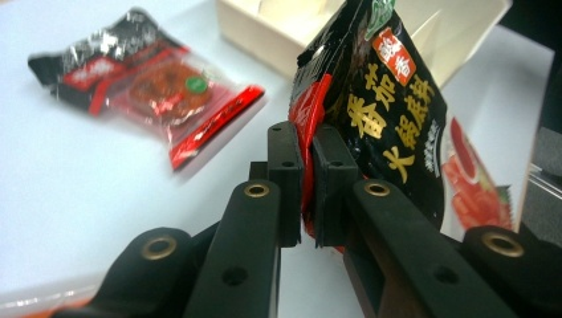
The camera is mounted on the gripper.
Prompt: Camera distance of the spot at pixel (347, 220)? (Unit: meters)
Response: Looks like 0.083 meters.

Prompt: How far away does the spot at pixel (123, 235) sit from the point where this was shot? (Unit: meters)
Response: It's about 0.183 meters away.

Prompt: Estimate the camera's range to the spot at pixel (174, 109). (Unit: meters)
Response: Roughly 0.217 meters.

